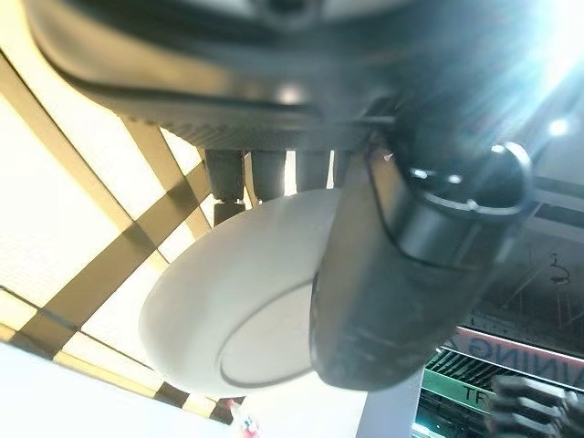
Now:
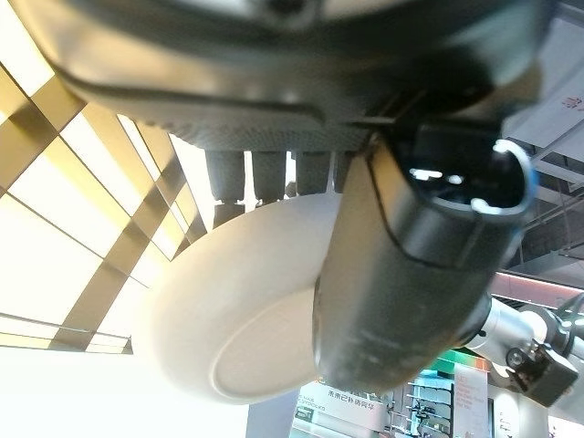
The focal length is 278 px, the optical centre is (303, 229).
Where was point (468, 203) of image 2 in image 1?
on the gripper
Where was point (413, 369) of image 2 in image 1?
on the gripper
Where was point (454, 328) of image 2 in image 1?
on the gripper
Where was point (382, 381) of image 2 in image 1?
on the gripper
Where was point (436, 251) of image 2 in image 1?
on the gripper
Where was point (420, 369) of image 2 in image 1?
on the gripper
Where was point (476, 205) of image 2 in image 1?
on the gripper
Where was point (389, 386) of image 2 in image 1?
on the gripper
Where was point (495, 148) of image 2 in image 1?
on the gripper
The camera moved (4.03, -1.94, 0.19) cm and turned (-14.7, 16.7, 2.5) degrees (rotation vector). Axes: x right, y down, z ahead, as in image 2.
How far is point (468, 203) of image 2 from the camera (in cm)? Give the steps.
Match in image 1: it moves with the camera, so can't triangulate
Depth by eye ≈ 4.8 cm
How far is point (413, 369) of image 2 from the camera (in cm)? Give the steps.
Match in image 1: it moves with the camera, so can't triangulate
Depth by eye ≈ 7.0 cm
